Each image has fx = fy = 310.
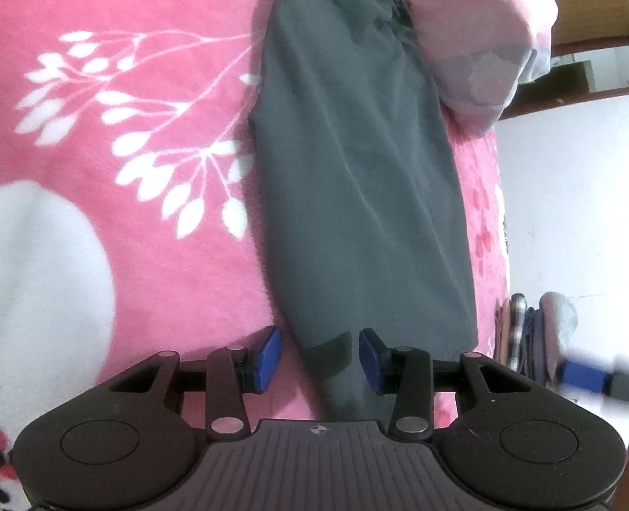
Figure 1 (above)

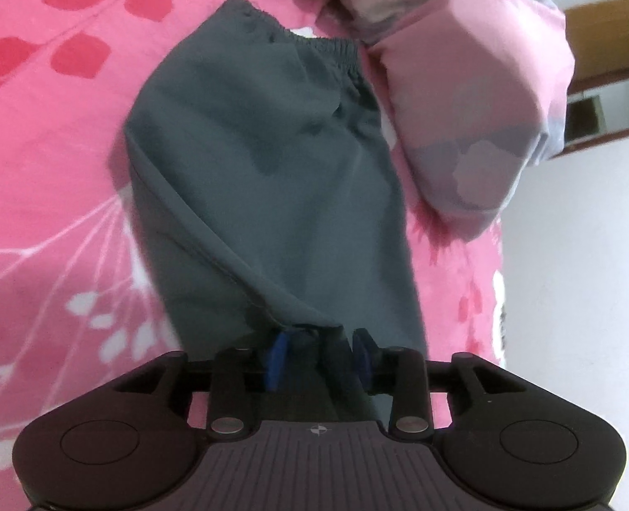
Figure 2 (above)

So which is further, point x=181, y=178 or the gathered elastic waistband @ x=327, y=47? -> The gathered elastic waistband @ x=327, y=47.
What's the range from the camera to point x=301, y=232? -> Around 0.199 m.
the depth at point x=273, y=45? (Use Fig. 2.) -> Around 0.179 m.
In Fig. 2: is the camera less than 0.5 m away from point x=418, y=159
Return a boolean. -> True
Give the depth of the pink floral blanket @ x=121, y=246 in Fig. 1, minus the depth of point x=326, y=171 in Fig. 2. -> -0.116 m.
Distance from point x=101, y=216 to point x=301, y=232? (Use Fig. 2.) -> Around 0.122 m.
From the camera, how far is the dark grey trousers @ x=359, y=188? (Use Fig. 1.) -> Around 0.192 m.
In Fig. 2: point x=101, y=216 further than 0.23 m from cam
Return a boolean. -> False
